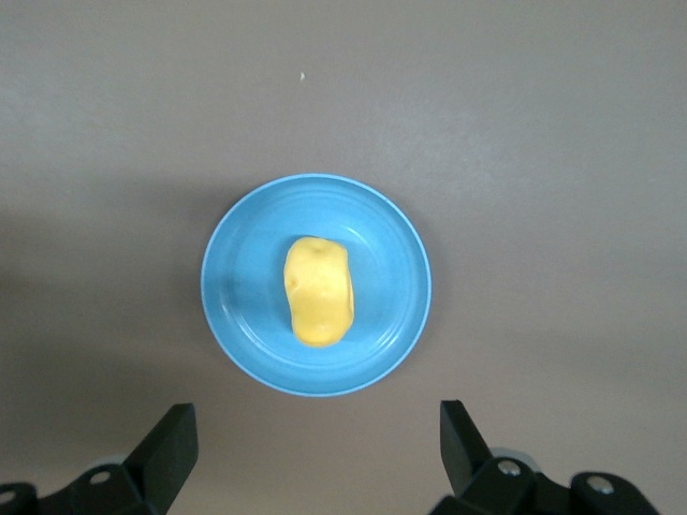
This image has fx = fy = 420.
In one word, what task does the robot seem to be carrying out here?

Grasping

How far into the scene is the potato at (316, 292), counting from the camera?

0.316 meters from the camera.

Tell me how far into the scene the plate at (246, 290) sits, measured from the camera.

Close to 0.365 meters.

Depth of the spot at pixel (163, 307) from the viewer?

It's 0.378 meters away.

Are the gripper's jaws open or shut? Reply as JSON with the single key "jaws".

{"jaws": "open"}

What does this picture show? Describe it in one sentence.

A smooth, yellow, potato-like lump sits on a round blue plate on a plain greyish surface, with two black gripper fingers visible at the bottom of the view.

